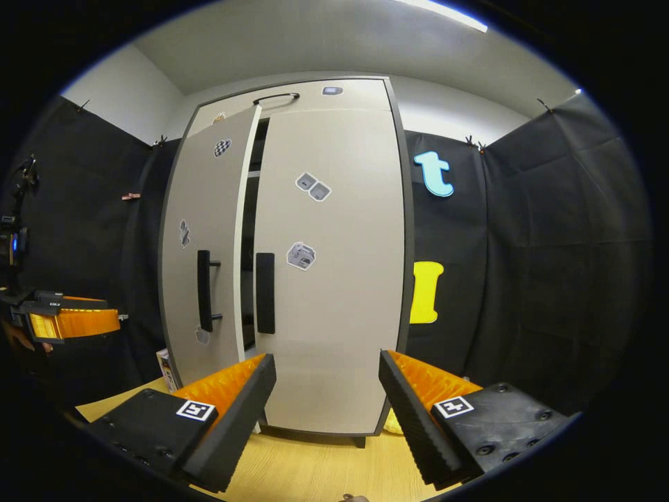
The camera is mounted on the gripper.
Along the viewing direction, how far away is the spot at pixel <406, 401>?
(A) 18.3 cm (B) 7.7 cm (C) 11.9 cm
B

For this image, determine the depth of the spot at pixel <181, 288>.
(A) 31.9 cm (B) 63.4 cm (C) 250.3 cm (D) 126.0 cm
A

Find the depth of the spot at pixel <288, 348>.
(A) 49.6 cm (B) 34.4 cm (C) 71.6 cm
B

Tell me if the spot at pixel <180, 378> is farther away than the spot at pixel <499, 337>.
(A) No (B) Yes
A

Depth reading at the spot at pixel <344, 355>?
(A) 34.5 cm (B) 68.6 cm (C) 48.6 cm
A

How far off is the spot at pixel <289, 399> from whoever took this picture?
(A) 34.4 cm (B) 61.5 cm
A

